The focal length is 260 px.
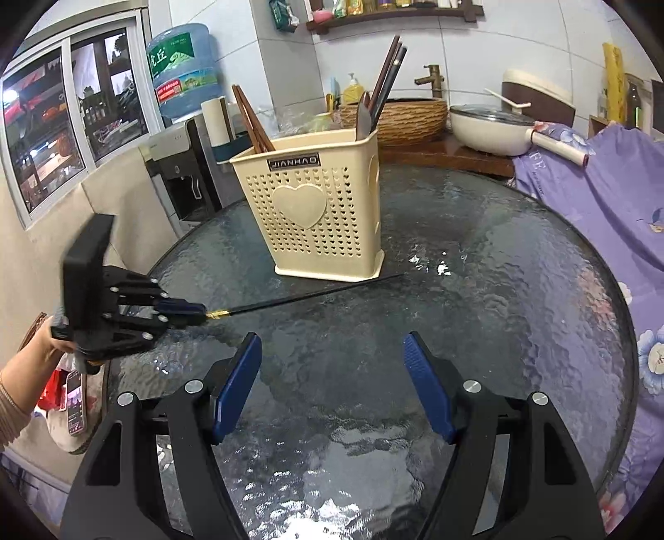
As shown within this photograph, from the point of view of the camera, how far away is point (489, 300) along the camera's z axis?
0.758ft

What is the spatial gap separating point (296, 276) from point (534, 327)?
28.3cm

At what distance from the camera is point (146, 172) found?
32.65 inches

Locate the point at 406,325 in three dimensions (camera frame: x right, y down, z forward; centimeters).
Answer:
(7.2, 5.4, 23.4)

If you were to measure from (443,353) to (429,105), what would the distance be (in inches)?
28.48

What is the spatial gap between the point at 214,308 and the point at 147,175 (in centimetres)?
95.1

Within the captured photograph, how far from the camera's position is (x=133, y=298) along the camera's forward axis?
0.697 ft

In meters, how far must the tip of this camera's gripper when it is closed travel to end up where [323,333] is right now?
0.118

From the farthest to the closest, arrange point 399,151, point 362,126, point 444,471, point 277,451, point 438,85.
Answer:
point 438,85 > point 399,151 > point 362,126 > point 277,451 > point 444,471

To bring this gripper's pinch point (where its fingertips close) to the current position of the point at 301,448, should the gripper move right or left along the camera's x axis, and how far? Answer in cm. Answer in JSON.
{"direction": "left", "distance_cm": 2.4}

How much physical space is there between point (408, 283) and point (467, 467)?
0.241 metres

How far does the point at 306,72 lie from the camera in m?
0.897

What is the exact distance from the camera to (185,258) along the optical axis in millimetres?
415

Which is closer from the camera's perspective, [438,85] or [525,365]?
[525,365]

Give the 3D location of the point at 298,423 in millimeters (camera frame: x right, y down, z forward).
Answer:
(-26, 124, 176)

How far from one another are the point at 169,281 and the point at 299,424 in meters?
0.330

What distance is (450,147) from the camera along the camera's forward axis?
0.665 m

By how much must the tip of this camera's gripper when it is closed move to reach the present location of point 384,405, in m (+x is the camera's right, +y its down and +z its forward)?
(0.040, 0.071, 0.048)

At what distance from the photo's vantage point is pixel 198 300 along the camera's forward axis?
0.317 metres

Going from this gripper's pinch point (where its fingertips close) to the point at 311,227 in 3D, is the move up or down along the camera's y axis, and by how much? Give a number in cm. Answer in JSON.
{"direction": "up", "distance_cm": 7.8}

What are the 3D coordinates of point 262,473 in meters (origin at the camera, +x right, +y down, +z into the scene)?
(-0.053, 0.157, 0.143)

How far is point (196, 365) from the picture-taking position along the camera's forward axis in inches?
9.15

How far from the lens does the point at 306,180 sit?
0.221 m

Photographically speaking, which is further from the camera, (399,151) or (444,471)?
(399,151)

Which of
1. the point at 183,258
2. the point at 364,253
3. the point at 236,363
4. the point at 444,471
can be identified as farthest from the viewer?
the point at 183,258

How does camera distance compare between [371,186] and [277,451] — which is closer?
[277,451]

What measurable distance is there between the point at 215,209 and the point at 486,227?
34.37 inches
